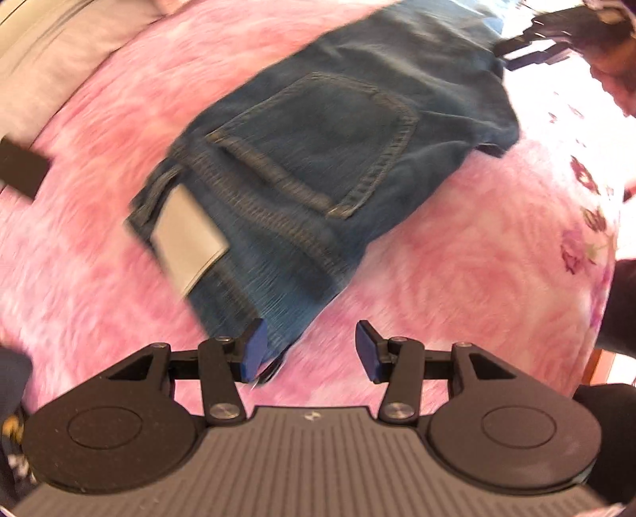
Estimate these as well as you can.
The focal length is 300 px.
### Along the optical axis, what's the offset from the spot at (261, 391) to the spot at (227, 109)? In inches, please.
1.8 inches

### Along the optical axis, what's the offset from the spot at (277, 159) to the spot at (453, 52)? In inches, please.
1.9 inches

### Along the optical axis, what's the offset from the spot at (256, 311) to the spot at (111, 245)? In inches, please.
1.3 inches

### Find the distance between the spot at (382, 321) and the camera. In inches, please.
8.4 inches

### Any idea how far the spot at (277, 159) is from the spot at (227, 109)? In inches, please.
3.5 inches

